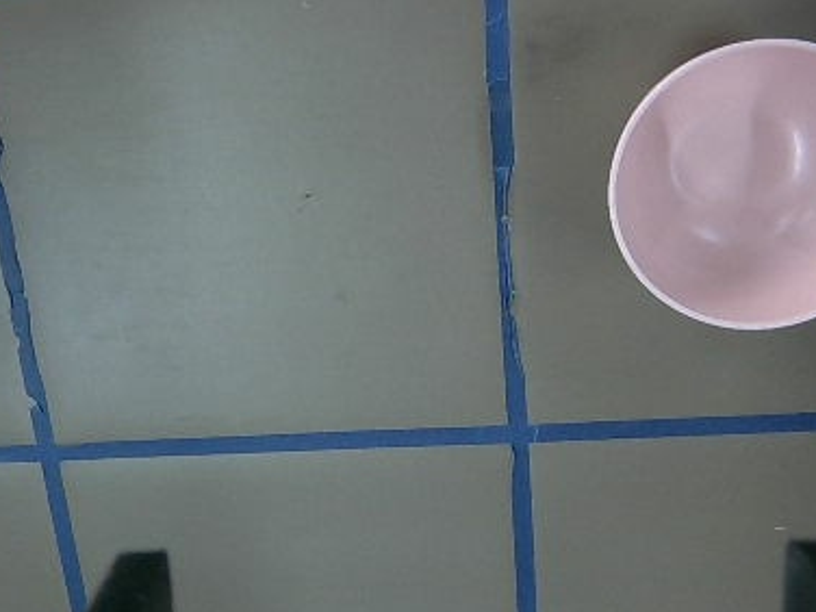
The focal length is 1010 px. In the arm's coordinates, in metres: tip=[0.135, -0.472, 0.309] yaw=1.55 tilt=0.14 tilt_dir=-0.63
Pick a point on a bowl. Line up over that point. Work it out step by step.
Bowl: at (760, 183)
Spot straight below the gripper: (481, 184)
Error right in the image ≈ 0.123 m
Error up in the image ≈ 0.001 m
Image right, in the arm's axes = (cos(yaw), sin(yaw)) = (cos(1.55), sin(1.55)) = (0.021, 1.000)
Image up, in the arm's axes = (-sin(yaw), cos(yaw)) = (-1.000, 0.021)
Move = error right × image right + error up × image up = 0.123 × (0.021, 1.000) + 0.001 × (-1.000, 0.021) = (0.002, 0.123) m
New position = tip + move = (0.135, -0.472) + (0.002, 0.123) = (0.137, -0.349) m
Length of the move = √(0.002² + 0.123²) = 0.123 m
Lined up to begin with (within 0.02 m)? 0.123 ≥ 0.02, so no
